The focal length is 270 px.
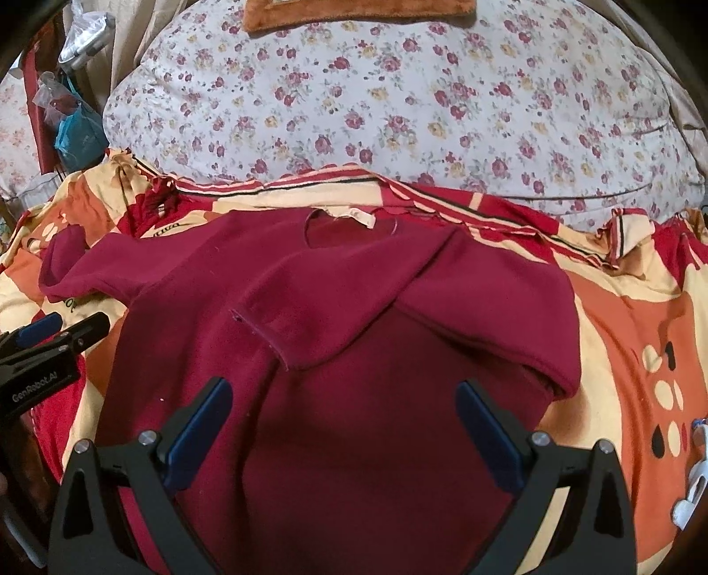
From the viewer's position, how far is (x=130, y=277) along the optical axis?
0.232 m

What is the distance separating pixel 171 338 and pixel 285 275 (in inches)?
4.23

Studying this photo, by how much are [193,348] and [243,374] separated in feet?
0.176

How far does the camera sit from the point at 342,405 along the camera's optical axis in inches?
6.10

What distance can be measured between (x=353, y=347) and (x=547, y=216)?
1.141 ft

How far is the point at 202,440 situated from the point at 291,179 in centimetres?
38.4

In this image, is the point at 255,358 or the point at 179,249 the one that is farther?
the point at 179,249

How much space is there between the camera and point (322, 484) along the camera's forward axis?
0.124 meters

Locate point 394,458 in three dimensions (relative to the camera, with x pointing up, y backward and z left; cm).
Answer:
(-8.7, -13.1, -2.9)

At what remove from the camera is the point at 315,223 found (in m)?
0.308

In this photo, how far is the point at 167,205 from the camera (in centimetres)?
40.2

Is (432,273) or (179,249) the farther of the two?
(179,249)

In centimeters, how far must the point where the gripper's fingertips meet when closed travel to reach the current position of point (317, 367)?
4.6

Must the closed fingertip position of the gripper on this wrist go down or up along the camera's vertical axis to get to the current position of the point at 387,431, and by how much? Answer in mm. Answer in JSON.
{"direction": "down", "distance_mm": 38}

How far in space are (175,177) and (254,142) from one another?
16.3cm

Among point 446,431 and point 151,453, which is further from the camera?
point 446,431

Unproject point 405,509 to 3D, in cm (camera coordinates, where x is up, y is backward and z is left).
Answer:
(-11.0, -11.0, -3.4)

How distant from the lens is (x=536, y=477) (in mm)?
47

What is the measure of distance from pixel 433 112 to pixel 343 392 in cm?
37.1

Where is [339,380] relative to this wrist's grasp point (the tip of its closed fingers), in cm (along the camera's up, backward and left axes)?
(-1.3, -3.6, 0.3)

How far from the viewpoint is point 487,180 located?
0.312 metres

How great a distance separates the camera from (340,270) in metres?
0.219

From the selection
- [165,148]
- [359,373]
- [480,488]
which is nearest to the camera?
[480,488]

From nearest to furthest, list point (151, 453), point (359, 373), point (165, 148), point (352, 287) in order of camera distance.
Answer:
point (151, 453)
point (359, 373)
point (352, 287)
point (165, 148)

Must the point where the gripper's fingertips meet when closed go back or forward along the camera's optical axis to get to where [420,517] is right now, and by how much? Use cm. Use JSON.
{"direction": "back", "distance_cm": 2.3}

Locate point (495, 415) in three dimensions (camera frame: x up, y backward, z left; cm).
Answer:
(-4.0, -7.8, -5.3)

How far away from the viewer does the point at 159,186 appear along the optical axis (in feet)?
1.326
